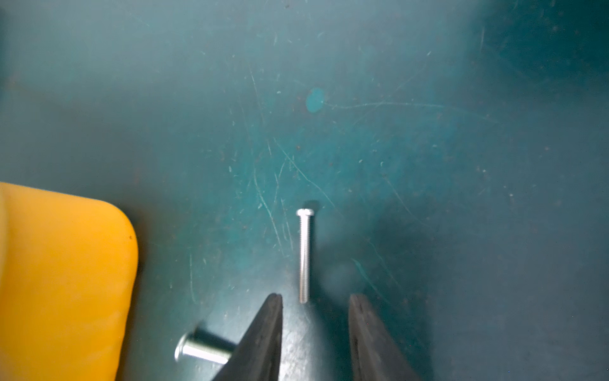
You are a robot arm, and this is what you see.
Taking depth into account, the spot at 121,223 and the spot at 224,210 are 6.6 centimeters apart.
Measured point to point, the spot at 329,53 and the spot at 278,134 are 5.7 centimeters apart.
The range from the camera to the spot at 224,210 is 13.1 centimeters.
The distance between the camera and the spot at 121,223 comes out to 13.3 centimeters.
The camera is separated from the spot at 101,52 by 20.1 centimeters.
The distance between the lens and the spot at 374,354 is 6.3 centimeters.
